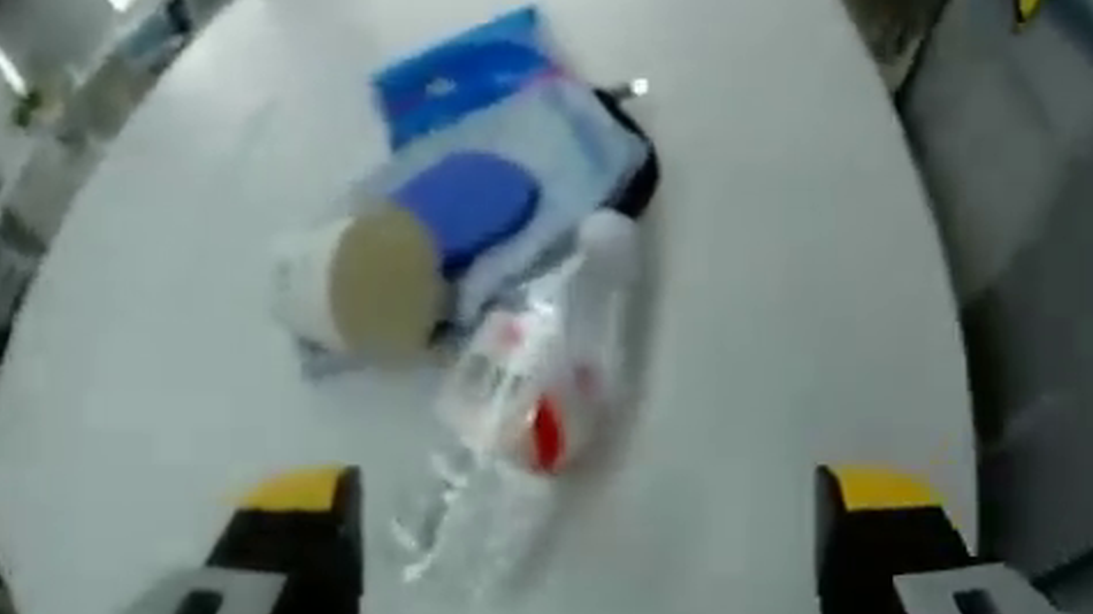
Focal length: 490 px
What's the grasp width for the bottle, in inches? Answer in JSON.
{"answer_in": 2.3}
